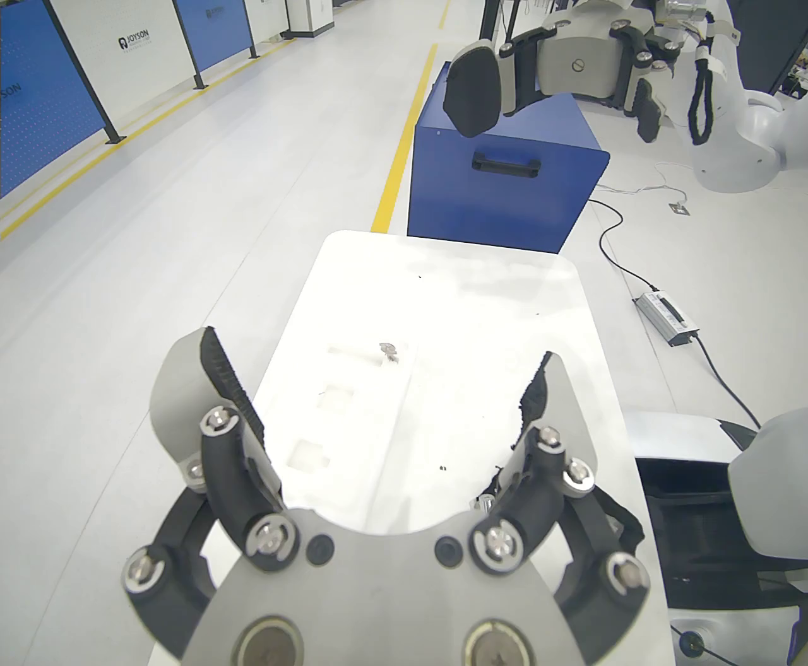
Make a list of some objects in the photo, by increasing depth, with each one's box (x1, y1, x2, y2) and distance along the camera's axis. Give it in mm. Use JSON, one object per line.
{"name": "small metal part", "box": [464, 621, 533, 666], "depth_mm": 44}
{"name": "small metal part", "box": [233, 617, 303, 666], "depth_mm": 45}
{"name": "small metal part", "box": [472, 520, 523, 573], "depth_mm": 55}
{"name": "small metal part", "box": [306, 534, 335, 566], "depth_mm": 57}
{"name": "small metal part", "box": [434, 536, 463, 568], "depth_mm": 57}
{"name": "small metal part", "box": [122, 547, 165, 593], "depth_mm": 58}
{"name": "small metal part", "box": [605, 552, 650, 596], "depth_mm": 59}
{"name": "small metal part", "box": [562, 457, 595, 498], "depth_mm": 75}
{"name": "small metal part", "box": [200, 406, 239, 436], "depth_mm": 80}
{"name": "blue metal cabinet", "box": [408, 63, 609, 253], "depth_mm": 660}
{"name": "silver power adapter", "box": [634, 291, 699, 346], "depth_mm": 1305}
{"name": "blue partition panel", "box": [176, 0, 252, 71], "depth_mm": 3240}
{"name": "white partition panel", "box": [245, 0, 289, 43], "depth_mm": 4037}

